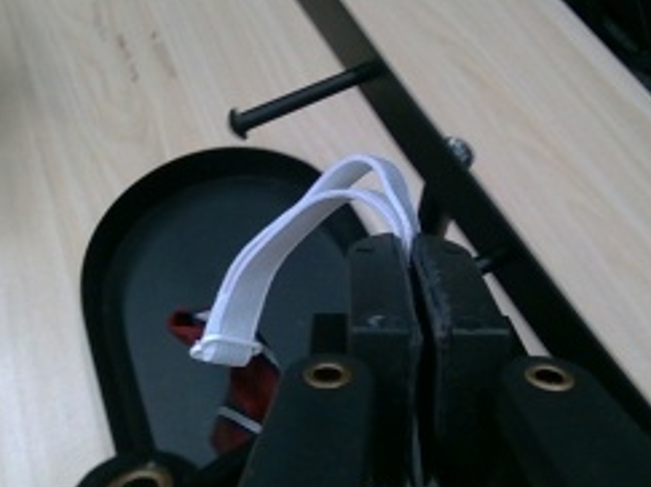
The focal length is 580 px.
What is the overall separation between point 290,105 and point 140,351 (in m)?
0.202

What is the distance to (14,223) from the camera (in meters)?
0.358

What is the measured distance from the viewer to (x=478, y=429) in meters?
0.075

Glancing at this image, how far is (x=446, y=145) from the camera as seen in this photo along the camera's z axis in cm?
12.9

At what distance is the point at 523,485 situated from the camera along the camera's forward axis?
64 mm

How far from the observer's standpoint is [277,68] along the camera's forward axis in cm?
42.3

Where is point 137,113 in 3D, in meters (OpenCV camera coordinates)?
(-0.128, -0.089, 0.401)

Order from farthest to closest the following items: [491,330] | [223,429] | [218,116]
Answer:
[218,116] > [223,429] > [491,330]

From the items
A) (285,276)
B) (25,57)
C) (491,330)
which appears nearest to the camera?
(491,330)

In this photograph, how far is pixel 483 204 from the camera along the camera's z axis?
135 millimetres

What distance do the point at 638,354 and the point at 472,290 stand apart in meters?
0.286

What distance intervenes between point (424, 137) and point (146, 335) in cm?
22.6

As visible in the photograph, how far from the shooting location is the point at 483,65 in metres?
0.426

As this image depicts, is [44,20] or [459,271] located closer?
[459,271]

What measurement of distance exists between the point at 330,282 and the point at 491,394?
26.4cm

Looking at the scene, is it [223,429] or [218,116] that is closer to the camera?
[223,429]

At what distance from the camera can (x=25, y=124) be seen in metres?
0.395

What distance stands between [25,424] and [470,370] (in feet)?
0.958

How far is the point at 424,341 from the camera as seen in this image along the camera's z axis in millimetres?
82

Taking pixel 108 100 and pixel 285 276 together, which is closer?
pixel 285 276

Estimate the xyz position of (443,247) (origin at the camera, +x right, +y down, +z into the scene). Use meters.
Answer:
(0.021, 0.001, 0.101)

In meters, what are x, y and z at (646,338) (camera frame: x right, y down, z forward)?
(0.182, 0.054, 0.323)

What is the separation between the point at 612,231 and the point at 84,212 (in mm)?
327
